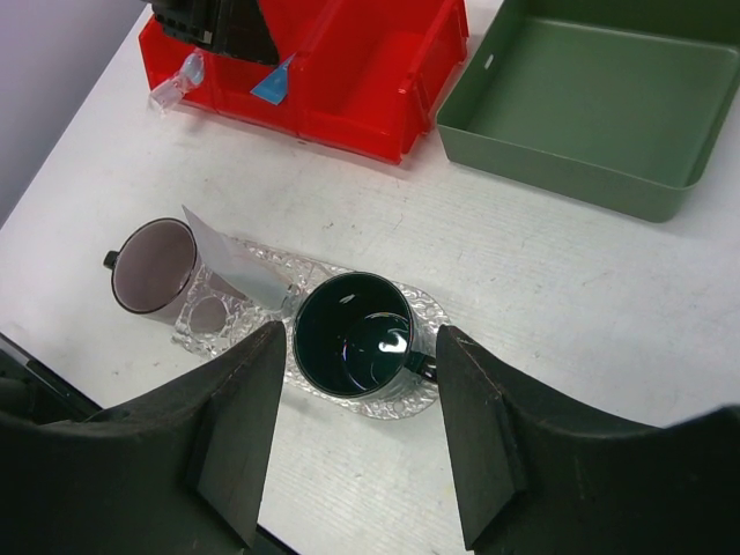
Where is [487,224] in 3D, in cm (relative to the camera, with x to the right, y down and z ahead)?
(10.5, -4.5, 40.1)

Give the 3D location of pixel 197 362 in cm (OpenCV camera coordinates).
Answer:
(-16.9, 8.6, 45.0)

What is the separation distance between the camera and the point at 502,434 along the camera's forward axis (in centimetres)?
7.7

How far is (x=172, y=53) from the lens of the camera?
1.829ft

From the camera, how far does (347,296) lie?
0.351 m

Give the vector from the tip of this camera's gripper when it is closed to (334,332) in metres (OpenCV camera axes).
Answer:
(-0.024, 0.027, 0.224)

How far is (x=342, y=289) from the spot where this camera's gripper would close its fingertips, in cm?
19.2

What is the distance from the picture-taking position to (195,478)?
0.231 feet

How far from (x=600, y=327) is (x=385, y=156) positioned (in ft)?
0.766

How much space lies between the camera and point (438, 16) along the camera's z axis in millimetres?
394

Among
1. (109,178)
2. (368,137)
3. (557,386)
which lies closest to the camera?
(557,386)

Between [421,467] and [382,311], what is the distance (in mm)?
126

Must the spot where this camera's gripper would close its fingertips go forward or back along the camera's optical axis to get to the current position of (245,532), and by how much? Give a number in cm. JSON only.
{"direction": "back", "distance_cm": 4.9}

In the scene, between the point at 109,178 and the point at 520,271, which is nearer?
the point at 520,271

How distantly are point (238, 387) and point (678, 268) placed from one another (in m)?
0.362

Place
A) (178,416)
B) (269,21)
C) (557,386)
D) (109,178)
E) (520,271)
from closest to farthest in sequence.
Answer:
(178,416) < (557,386) < (520,271) < (269,21) < (109,178)

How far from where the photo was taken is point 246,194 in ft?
1.640

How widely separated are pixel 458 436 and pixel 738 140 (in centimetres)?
39.5

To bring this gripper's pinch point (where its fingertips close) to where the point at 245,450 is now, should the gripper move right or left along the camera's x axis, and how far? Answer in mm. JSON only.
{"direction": "left", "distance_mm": 24}

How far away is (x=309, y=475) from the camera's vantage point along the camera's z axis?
1.240 ft

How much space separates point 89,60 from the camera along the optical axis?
0.700 metres

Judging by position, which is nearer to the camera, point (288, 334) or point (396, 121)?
point (288, 334)

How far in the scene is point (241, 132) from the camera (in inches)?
21.07

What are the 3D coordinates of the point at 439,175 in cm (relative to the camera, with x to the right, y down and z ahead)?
(6.9, -9.6, 43.2)

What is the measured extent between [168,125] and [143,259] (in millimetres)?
243

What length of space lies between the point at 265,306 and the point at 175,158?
0.318 m

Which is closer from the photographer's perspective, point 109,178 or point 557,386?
point 557,386
